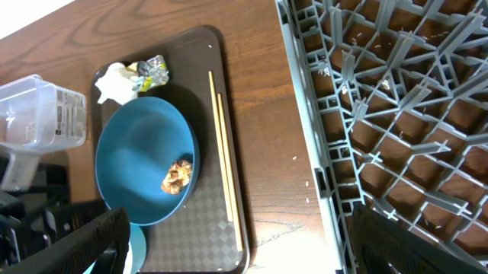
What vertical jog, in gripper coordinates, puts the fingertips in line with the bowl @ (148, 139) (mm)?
down by 119 millimetres

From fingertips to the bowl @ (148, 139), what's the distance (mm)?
387 millimetres

